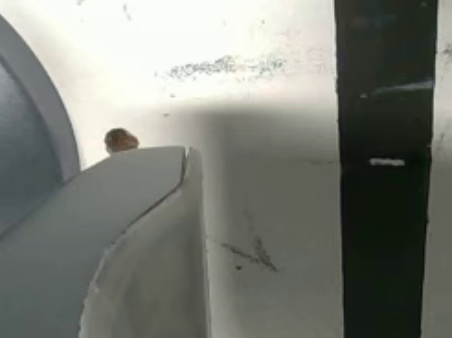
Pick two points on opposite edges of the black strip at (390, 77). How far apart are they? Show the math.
Real span ~ 2.0 cm
Edges: (337, 77), (434, 77)
Apparent span = 434 - 337 = 97 px
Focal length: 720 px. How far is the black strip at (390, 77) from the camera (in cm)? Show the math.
Distance = focal length * real span / apparent span = 720 * 2.0 / 97 = 14.8 cm
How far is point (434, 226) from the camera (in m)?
0.169
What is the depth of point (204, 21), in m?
0.152
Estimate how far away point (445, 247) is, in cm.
17.1
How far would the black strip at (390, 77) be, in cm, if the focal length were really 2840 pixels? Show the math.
Distance = focal length * real span / apparent span = 2840 * 2.0 / 97 = 58.6 cm
